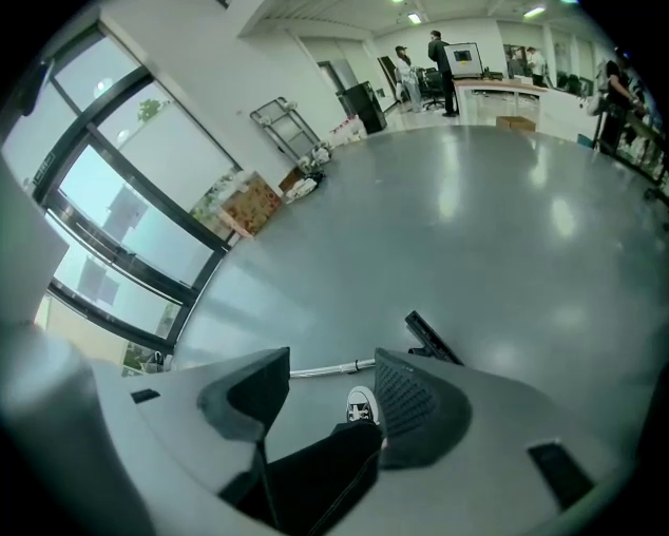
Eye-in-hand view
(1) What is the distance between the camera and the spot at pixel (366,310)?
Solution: The spot at pixel (366,310) sits about 0.651 m away.
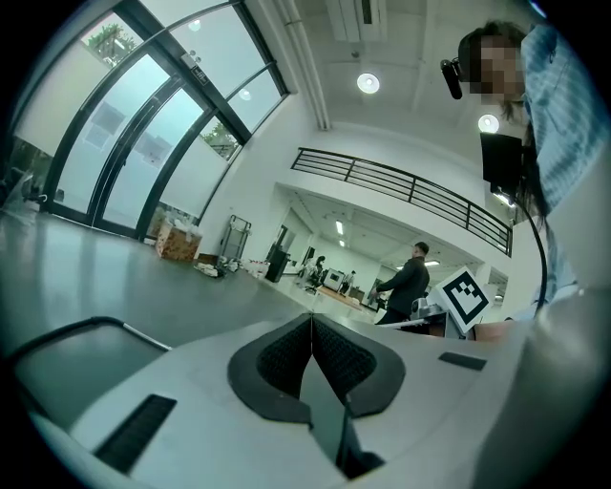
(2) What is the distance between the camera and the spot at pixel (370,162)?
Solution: The spot at pixel (370,162) sits about 3.187 m away.
